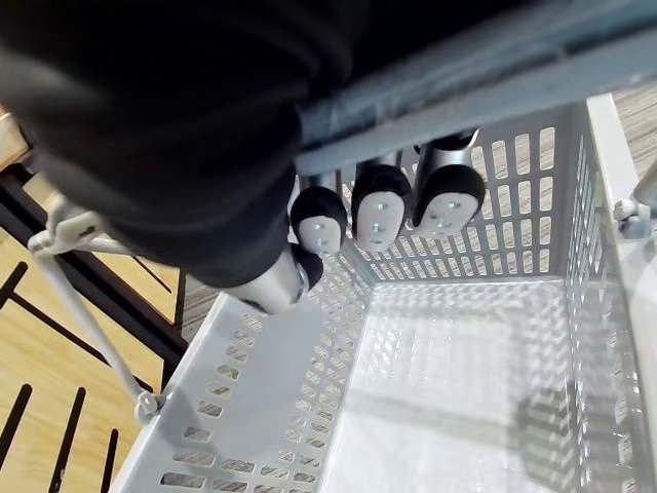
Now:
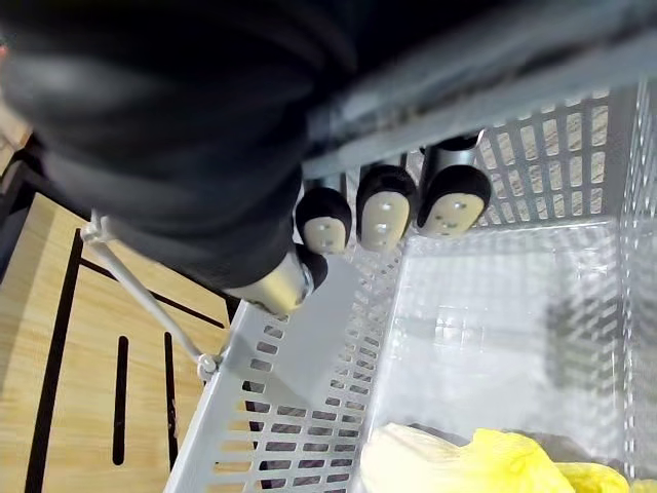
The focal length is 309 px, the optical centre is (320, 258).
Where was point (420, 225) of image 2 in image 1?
on the gripper
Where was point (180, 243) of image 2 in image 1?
on the gripper
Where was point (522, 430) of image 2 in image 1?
out of view
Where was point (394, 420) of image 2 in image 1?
out of view
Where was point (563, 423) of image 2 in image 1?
out of view
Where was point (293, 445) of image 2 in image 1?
out of view
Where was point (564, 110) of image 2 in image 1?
hidden
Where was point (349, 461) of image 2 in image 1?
out of view
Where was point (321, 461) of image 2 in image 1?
out of view
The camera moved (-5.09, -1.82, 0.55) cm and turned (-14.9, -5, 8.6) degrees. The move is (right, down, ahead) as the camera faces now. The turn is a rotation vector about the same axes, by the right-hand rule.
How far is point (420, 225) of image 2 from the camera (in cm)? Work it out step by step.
Same point in image 1: it moves with the camera, so can't triangulate
Depth ~ 10.4 cm
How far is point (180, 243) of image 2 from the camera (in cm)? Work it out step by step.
Same point in image 1: it moves with the camera, so can't triangulate
Depth ~ 7.0 cm
